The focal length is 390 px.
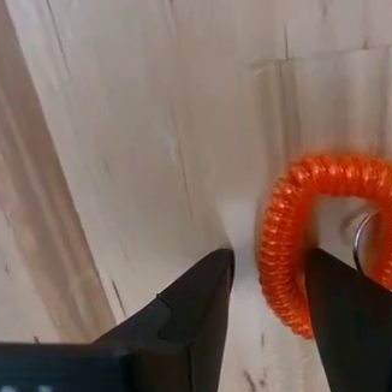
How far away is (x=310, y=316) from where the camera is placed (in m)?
0.086

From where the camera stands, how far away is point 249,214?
76mm

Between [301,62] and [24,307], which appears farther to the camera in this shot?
[24,307]

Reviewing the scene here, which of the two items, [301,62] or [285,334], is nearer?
[301,62]

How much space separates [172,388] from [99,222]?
40 mm

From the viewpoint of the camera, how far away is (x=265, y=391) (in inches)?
4.03

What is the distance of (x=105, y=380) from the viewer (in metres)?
0.035

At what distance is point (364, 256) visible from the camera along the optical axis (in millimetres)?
83

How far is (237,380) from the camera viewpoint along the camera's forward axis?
3.95 inches

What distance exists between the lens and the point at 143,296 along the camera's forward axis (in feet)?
0.283

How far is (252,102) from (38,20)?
0.035 metres

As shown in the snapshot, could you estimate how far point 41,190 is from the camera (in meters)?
0.076

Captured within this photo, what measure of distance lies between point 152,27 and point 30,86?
0.074 ft

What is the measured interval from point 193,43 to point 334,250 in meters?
0.053

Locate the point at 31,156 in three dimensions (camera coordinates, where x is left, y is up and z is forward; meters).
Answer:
(0.029, 0.007, 0.073)

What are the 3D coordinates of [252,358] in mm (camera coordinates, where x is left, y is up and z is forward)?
(-14, -41, 96)

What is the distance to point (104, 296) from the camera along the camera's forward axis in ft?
0.285

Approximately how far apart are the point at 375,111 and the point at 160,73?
3.8cm

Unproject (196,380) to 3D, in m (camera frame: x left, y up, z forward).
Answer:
(0.000, -0.029, 0.061)

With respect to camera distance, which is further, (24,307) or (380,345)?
(24,307)
